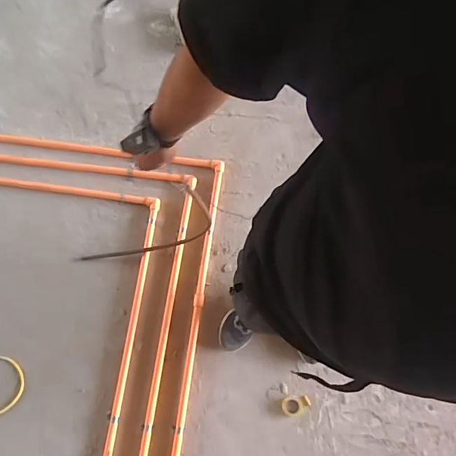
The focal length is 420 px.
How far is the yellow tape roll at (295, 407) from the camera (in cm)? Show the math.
Opposite edges: (280, 406), (311, 406)
True span ~ 10.2 cm
Span in pixels = 311 - 280 = 31 px
Depth = focal length * true span / span in pixels = 420 * 10.2 / 31 = 138.2 cm
